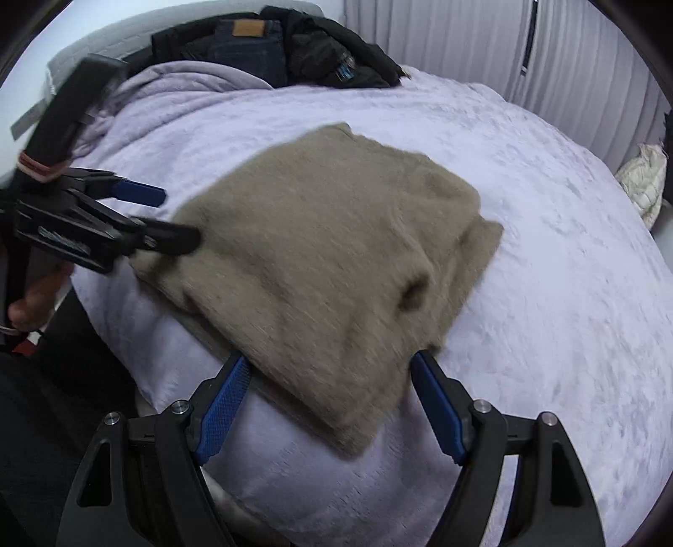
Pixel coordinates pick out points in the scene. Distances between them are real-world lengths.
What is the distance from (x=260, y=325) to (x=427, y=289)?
86 mm

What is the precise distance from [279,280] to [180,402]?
0.073m

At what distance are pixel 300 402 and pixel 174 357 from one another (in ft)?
0.270

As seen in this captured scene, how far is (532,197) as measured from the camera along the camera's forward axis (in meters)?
0.243

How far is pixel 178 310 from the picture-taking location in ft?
0.466

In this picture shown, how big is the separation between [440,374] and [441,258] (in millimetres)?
72

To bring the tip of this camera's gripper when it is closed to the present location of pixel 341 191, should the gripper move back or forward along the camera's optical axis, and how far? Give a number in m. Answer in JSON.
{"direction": "forward", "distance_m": 0.030}

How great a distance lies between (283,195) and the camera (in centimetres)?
15.6

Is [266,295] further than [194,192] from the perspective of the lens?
No

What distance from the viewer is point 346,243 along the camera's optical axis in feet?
0.442

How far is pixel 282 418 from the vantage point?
0.385ft

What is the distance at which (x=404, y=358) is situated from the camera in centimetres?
11.7

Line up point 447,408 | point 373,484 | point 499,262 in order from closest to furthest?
1. point 447,408
2. point 373,484
3. point 499,262

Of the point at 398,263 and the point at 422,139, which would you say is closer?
the point at 398,263

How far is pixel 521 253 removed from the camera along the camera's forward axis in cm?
19.5

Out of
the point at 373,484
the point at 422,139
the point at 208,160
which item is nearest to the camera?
the point at 373,484

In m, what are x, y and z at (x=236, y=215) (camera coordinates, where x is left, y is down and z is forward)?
(0.057, -0.043, 0.145)

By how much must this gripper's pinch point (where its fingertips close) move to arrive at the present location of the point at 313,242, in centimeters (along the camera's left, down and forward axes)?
(1.0, -5.9, 0.5)

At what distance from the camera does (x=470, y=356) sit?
0.141 meters

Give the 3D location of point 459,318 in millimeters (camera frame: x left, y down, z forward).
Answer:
(-87, 22, 157)

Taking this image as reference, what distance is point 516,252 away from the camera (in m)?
0.195

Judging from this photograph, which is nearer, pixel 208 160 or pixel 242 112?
pixel 208 160

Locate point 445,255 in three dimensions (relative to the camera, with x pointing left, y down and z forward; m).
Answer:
(-0.067, -0.018, 0.140)

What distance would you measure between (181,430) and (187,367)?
7.7 centimetres

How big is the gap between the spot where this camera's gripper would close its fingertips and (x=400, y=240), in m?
0.072

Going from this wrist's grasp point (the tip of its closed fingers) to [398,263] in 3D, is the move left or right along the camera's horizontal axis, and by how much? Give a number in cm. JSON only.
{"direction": "right", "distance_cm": 3.4}

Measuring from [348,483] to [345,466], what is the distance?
0.034 ft
